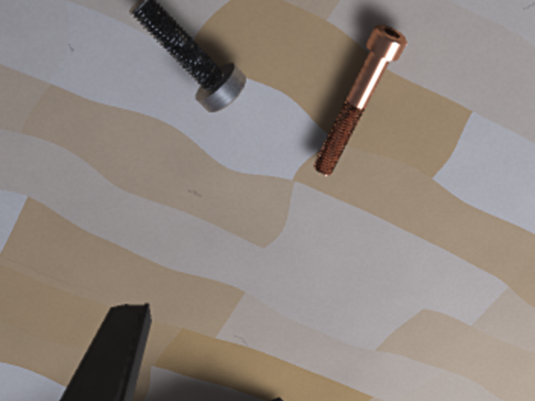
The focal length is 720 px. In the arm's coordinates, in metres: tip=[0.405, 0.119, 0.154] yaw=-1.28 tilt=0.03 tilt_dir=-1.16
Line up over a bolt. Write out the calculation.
Bolt: at (360, 93)
Where the gripper would land: (342, 122)
Error right in the picture ≈ 0.003 m
Error up in the picture ≈ 0.007 m
Picture right, in the arm's axes = (cos(yaw), sin(yaw)) = (cos(-1.28), sin(-1.28)) = (0.287, -0.958)
Picture up, in the arm's axes = (-sin(yaw), cos(yaw)) = (0.958, 0.287)
Move = error right × picture right + error up × picture up = 0.003 × (0.287, -0.958) + 0.007 × (0.958, 0.287) = (0.008, -0.001) m
Target = tip + move = (0.405, 0.119) + (0.008, -0.001) = (0.413, 0.118) m
Length of the move = √(0.008² + (-0.001)²) = 0.008 m
Lined up before moving (within 0.02 m)? 0.008 < 0.02, so yes
